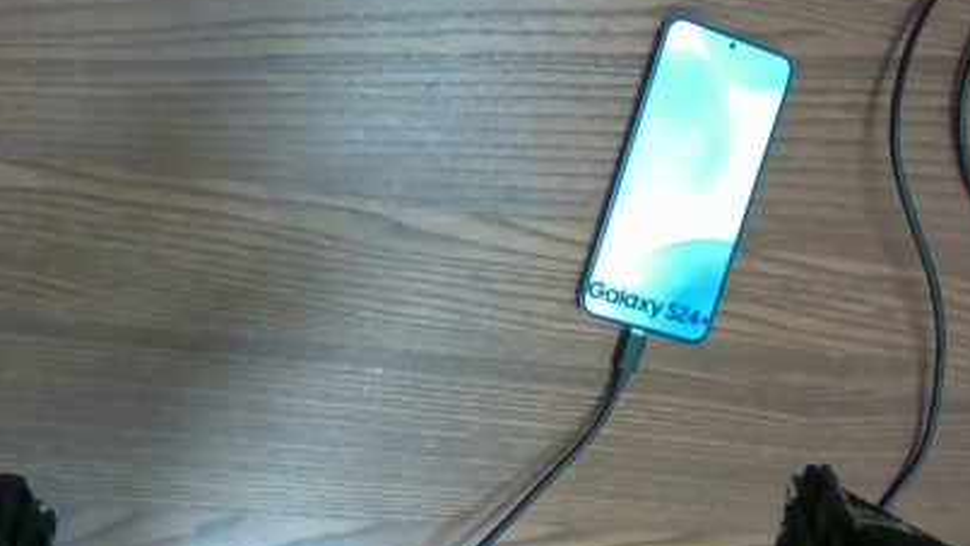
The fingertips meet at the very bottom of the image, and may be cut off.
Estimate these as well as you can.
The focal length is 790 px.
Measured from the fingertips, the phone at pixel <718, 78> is 35.9 cm away.
